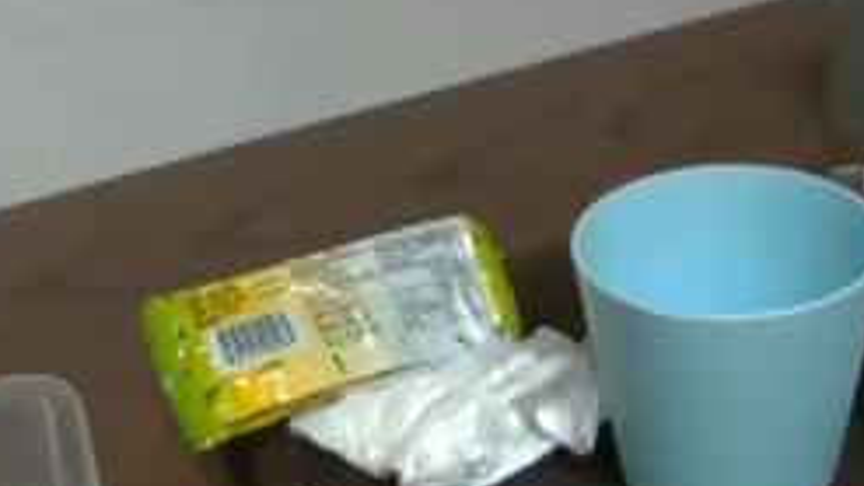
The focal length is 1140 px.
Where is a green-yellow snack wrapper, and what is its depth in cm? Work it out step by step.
Pixel: (271, 337)
Edge pixels: (161, 378), (504, 280)
Size in pixels = sqrt((504 - 161)^2 + (378 - 280)^2) = 357 px
Real size: about 12.6 cm
Distance = focal length * real size / size in pixels = 1140 * 12.6 / 357 = 40.2 cm
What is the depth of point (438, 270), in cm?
40.8
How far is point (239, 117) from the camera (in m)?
0.615
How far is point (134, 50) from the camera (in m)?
0.585
